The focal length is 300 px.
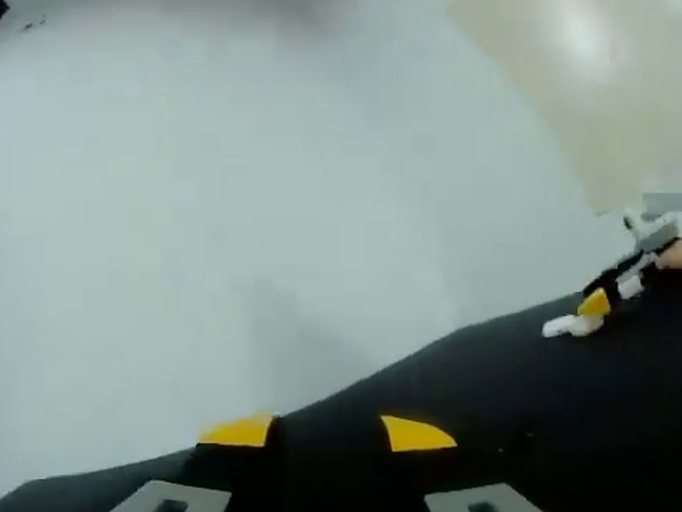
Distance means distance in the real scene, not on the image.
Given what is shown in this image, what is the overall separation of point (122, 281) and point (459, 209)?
84.3 centimetres

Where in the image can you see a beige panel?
(605, 56)

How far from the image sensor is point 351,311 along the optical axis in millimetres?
693

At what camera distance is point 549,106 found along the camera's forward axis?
54.2 cm

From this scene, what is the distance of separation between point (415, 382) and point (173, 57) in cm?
105.2

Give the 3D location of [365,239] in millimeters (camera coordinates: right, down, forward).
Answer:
(63, -43, 786)

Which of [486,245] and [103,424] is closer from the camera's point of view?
[103,424]

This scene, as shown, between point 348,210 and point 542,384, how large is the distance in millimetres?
628

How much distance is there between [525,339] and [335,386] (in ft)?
1.304

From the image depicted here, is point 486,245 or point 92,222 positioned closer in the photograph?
point 92,222

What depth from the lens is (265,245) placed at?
0.637 m

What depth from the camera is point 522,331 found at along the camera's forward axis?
0.494m

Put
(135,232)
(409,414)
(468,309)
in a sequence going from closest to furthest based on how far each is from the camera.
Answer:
1. (409,414)
2. (135,232)
3. (468,309)

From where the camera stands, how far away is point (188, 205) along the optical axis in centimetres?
57.4

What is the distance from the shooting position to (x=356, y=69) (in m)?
0.982

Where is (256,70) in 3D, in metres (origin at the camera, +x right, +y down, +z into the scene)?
(-0.258, -0.592, 0.805)

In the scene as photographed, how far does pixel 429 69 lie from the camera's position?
2.535 feet

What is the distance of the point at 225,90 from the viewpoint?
719 millimetres

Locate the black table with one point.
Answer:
(635,412)
